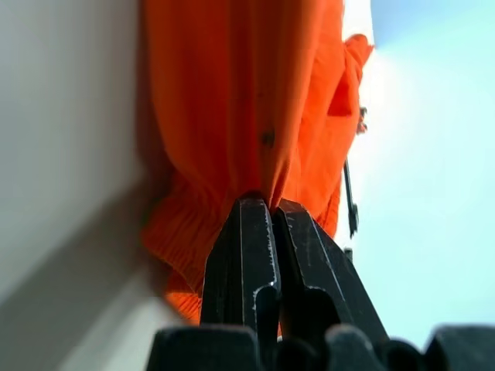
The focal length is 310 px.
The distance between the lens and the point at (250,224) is 7 cm.
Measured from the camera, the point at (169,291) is 12 cm away.
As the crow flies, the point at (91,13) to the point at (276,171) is 7 cm.
